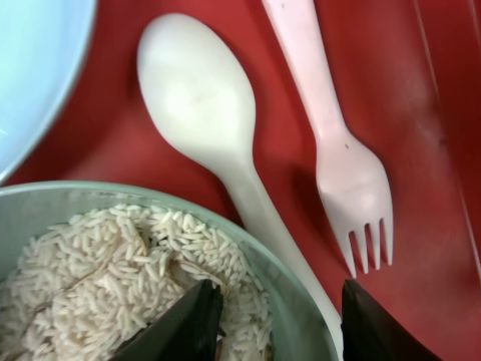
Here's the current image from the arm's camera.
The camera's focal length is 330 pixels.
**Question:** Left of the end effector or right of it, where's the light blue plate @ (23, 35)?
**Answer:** left

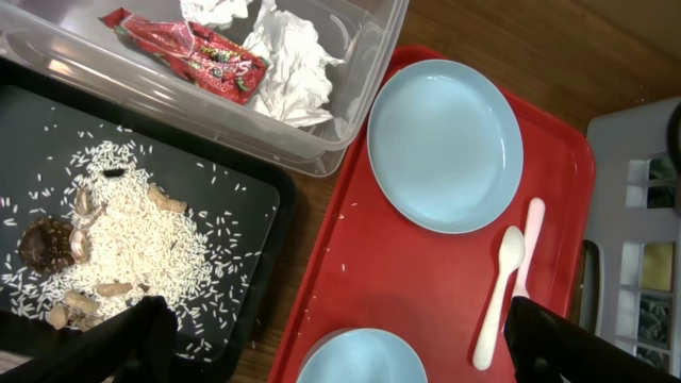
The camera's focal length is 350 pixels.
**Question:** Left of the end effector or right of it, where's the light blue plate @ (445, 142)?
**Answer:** right

